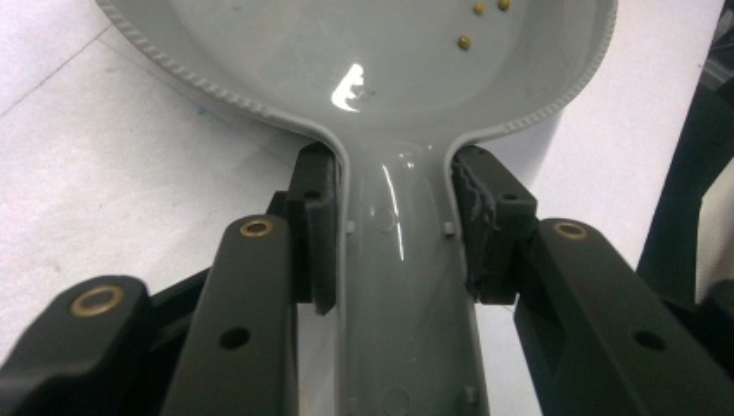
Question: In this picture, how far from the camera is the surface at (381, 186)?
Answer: The camera is 9.7 centimeters from the surface at (381, 186).

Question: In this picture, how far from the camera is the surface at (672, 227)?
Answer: The camera is 23.0 centimeters from the surface at (672, 227).

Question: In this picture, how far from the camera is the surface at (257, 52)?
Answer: The camera is 12.2 centimeters from the surface at (257, 52).

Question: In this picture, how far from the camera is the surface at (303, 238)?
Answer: The camera is 8.1 centimeters from the surface at (303, 238).

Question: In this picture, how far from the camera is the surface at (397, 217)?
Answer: The camera is 9.3 centimeters from the surface at (397, 217).

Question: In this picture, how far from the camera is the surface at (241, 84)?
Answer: The camera is 11.6 centimeters from the surface at (241, 84).

